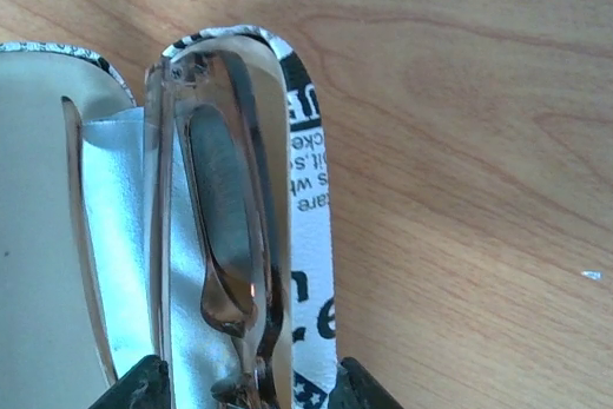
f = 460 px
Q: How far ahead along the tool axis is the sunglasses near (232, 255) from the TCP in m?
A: Approx. 0.024 meters.
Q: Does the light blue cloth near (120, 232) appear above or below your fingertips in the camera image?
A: Above.
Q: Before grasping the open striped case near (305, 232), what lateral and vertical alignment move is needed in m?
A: 0.011 meters right and 0.028 meters up.
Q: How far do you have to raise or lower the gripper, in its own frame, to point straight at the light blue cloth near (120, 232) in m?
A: 0.013 meters up.
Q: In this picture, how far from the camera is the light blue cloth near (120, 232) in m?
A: Approx. 0.122 meters.
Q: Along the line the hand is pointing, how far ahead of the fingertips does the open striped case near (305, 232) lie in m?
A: Approx. 0.010 meters.
